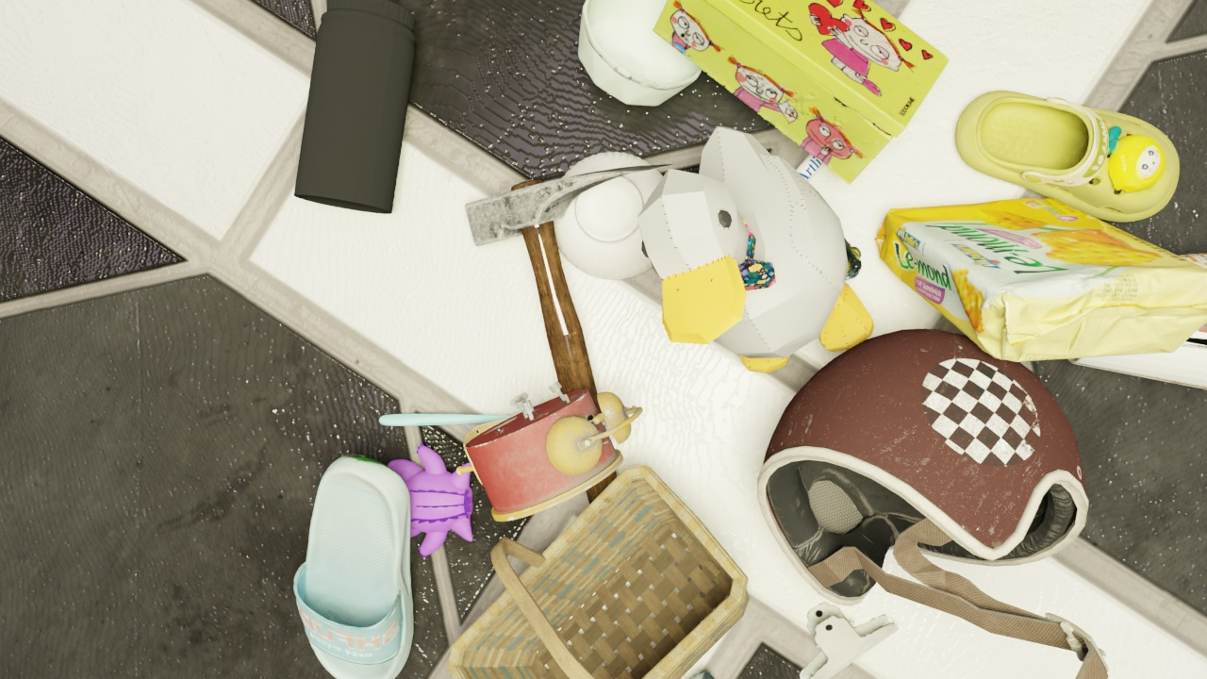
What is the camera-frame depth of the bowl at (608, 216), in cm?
77.5
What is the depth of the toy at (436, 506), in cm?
79.4
